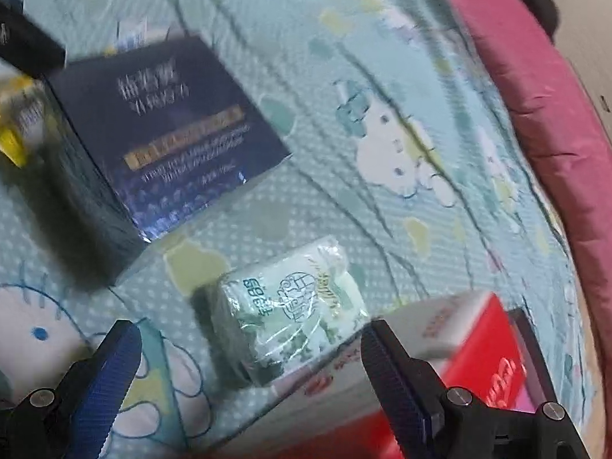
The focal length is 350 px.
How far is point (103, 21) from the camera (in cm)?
18.4
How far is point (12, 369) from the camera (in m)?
0.122
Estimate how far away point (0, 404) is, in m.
0.115
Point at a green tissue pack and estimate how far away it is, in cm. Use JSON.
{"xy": [290, 304], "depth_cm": 16.1}
